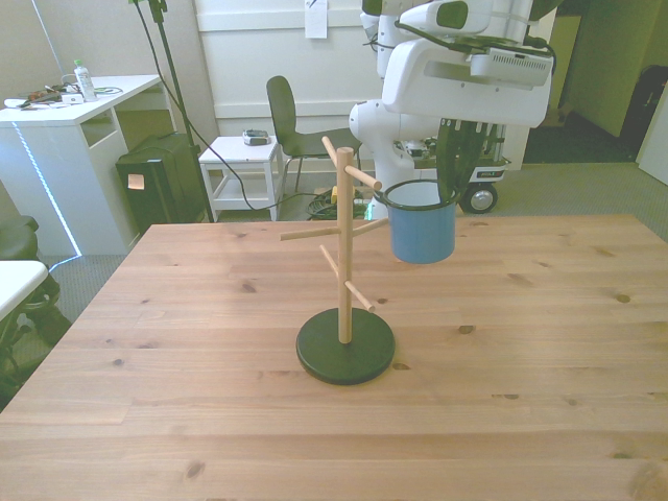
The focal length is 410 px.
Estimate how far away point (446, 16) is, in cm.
39.3
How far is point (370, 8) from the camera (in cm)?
83.5
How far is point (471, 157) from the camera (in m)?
0.483
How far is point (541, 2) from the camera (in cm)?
48.5
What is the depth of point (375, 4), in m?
0.822
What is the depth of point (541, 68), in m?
0.459
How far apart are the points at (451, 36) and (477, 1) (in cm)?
3.6
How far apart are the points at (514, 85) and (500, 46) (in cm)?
5.3
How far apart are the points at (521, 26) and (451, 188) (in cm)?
17.6
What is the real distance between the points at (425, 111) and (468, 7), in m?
0.100
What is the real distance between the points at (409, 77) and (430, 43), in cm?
3.6
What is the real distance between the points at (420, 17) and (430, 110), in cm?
8.9
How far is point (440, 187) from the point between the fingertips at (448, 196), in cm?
1.6
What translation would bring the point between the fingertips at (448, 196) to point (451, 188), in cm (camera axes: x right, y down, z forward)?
-0.1, -0.8, -1.6
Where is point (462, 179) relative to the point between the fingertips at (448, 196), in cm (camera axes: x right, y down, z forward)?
1.3, -1.9, -1.7
